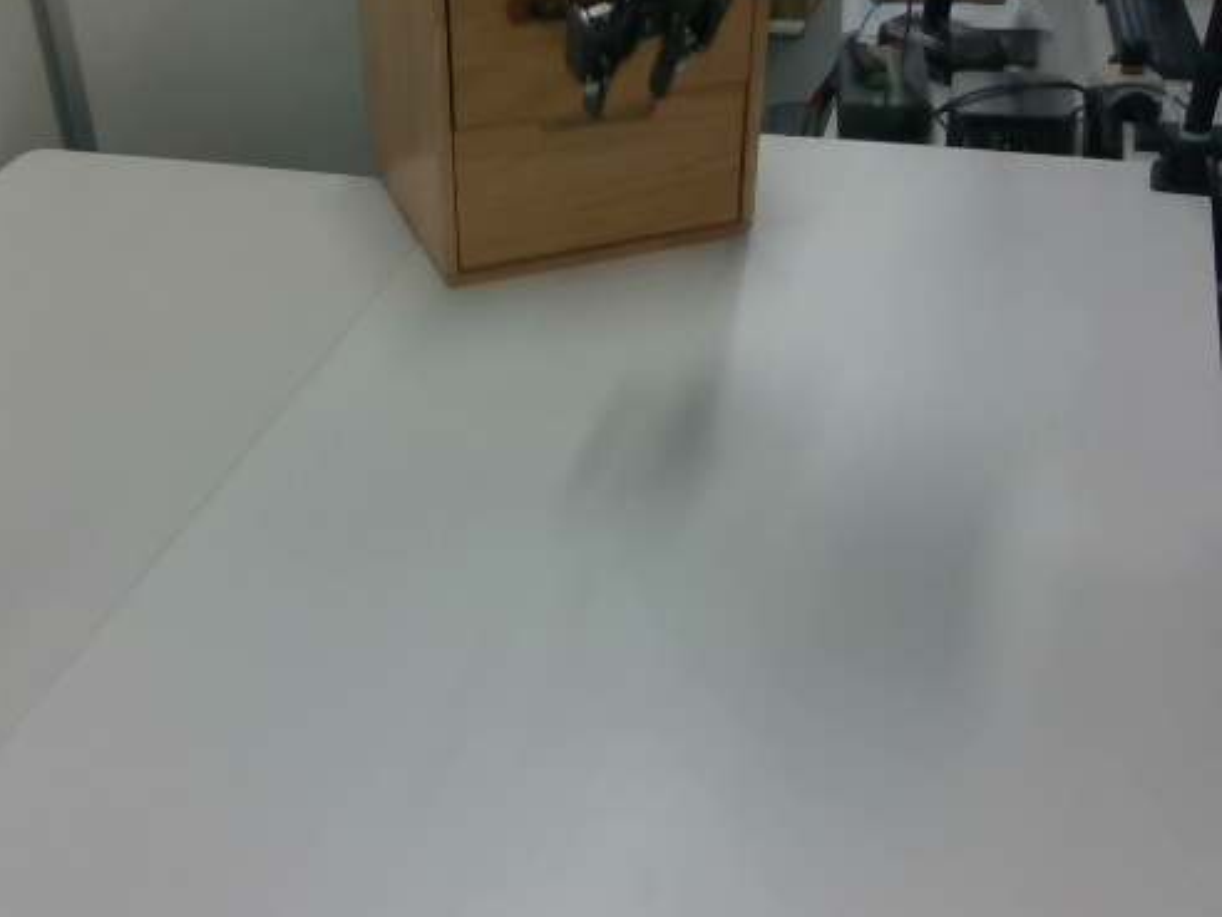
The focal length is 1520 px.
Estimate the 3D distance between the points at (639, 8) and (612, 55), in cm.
4.6
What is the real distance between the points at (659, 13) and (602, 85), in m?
0.074
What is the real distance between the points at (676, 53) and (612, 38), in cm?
6.0
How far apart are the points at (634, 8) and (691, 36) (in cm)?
9.6
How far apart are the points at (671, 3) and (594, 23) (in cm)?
6.1
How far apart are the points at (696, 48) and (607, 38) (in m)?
0.086
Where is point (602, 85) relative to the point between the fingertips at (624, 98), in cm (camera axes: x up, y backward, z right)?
-0.2, 4.4, -2.4
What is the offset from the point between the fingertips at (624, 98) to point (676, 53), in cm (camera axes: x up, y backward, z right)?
2.6, 3.8, 3.8
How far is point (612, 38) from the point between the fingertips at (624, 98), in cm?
7.0
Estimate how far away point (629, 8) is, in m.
1.183
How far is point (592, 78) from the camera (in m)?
1.230
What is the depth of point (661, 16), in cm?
120.7
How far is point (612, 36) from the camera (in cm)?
123.2
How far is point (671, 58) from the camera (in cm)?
126.4
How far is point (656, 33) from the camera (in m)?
1.222
